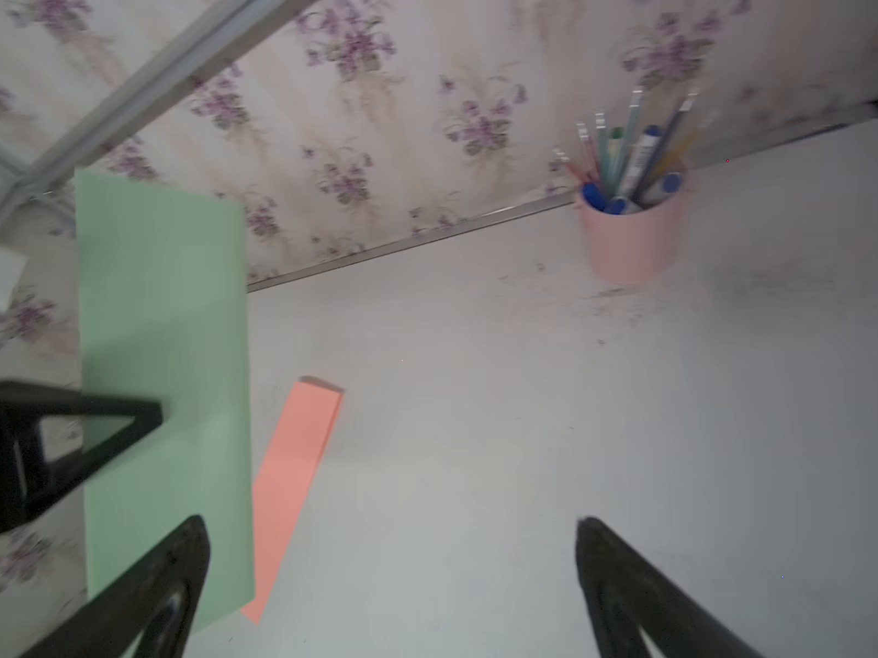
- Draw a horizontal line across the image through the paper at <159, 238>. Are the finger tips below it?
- Yes.
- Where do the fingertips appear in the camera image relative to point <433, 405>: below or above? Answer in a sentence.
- In the camera image, the fingertips are below point <433, 405>.
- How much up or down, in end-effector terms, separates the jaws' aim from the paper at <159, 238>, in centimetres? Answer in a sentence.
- It's 2.7 centimeters up.
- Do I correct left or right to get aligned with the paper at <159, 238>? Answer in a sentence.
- It's left for the paper at <159, 238>.
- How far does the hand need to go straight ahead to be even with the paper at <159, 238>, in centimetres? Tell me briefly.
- 18.1 centimeters from the fingertips.
